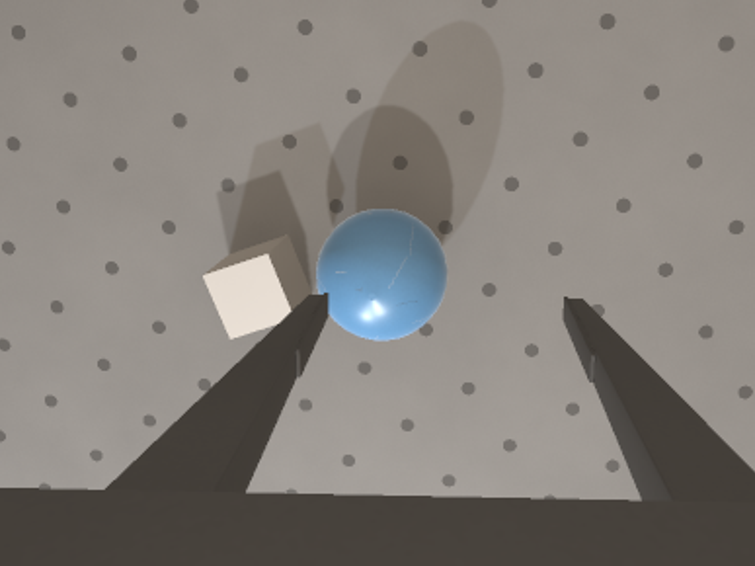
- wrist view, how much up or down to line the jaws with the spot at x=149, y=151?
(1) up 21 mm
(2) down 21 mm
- 1
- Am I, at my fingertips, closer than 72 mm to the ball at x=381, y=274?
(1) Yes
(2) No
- 1
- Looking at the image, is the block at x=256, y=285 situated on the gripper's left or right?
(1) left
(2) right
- 1
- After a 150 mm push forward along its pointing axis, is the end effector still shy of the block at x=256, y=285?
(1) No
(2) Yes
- 1
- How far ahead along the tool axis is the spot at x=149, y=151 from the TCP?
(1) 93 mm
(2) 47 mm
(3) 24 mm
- 1
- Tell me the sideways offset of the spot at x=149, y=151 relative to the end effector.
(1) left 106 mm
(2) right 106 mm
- 1
